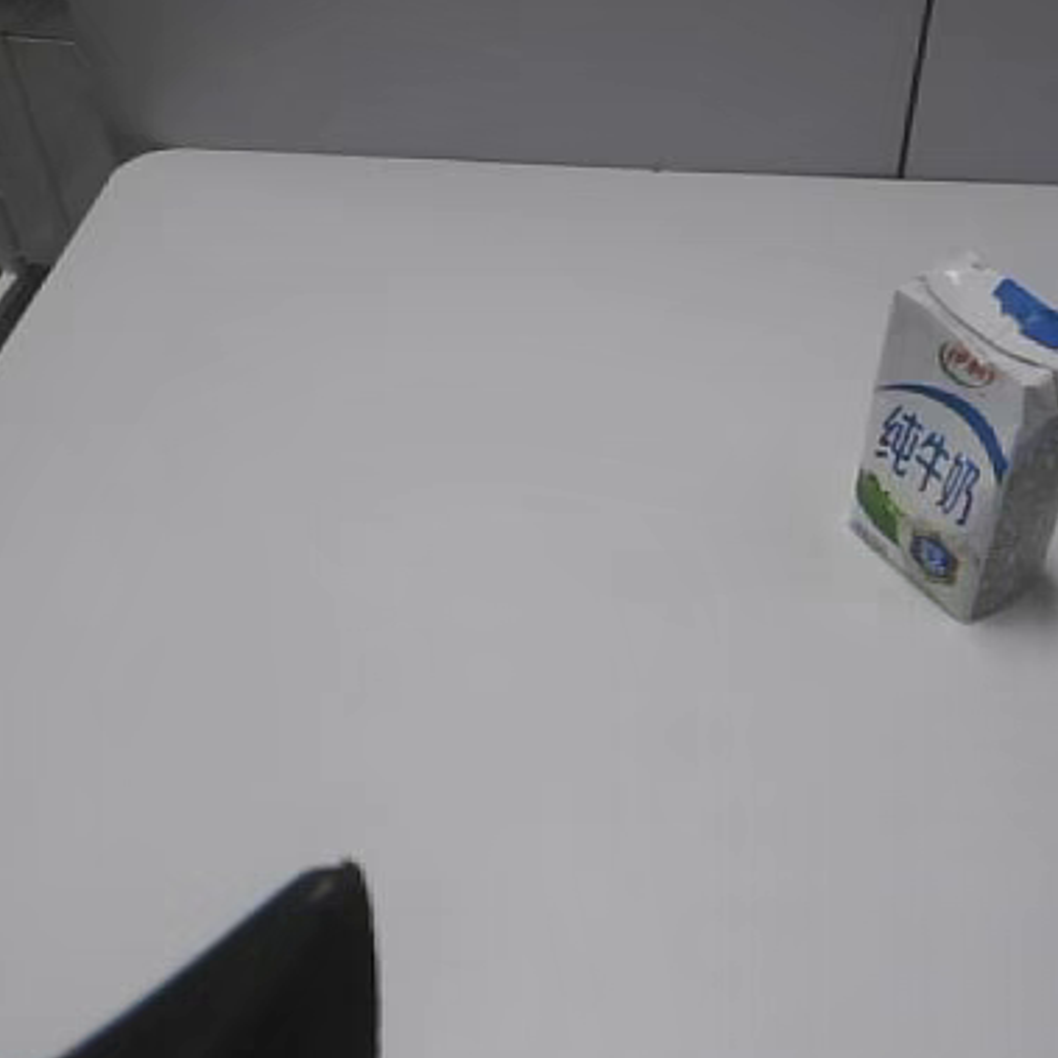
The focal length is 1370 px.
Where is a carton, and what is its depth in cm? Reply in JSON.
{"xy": [989, 375], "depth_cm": 42.6}
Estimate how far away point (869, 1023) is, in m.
0.379
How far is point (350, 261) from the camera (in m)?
0.631
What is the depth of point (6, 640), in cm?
46.0
